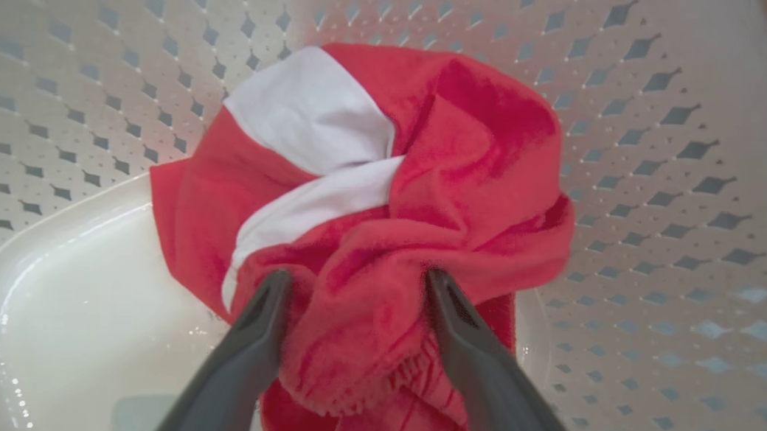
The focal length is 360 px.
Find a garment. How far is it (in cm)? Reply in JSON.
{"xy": [368, 174], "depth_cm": 11.4}
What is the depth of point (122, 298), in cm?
16.3
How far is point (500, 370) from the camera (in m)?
0.07
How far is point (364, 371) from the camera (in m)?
0.09
